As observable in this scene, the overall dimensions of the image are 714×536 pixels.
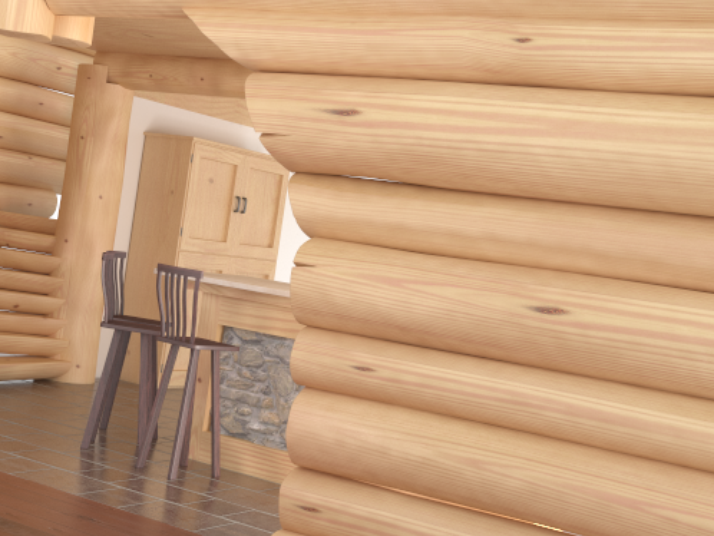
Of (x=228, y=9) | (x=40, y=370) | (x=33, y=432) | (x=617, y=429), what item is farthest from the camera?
(x=40, y=370)

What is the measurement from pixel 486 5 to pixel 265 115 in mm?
1238

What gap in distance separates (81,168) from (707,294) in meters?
7.08

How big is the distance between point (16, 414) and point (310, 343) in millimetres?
3767

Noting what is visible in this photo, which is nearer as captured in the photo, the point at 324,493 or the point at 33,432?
the point at 324,493

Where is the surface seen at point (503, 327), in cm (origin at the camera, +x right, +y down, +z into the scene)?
(66, 27, 588)

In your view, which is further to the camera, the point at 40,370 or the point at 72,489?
the point at 40,370

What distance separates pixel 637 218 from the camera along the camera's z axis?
5785 millimetres

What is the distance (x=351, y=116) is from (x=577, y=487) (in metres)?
2.04

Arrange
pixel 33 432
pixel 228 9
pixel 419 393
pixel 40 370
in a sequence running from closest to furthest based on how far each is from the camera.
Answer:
pixel 419 393 → pixel 228 9 → pixel 33 432 → pixel 40 370

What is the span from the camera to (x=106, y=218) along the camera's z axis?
11.5 m

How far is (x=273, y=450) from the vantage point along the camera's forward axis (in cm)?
839

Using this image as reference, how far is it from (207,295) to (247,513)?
6.17 feet

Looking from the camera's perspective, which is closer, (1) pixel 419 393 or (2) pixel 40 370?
(1) pixel 419 393

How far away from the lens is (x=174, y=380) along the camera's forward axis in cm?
1211

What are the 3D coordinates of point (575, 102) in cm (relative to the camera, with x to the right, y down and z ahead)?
(97, -74, 582)

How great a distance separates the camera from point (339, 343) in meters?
6.34

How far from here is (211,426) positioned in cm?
820

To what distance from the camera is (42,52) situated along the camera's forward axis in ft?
40.4

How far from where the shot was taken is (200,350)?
8.04 meters

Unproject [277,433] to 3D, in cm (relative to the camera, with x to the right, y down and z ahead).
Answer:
(-53, 109, 844)

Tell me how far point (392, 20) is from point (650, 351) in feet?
6.70

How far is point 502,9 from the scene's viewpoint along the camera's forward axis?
606 centimetres
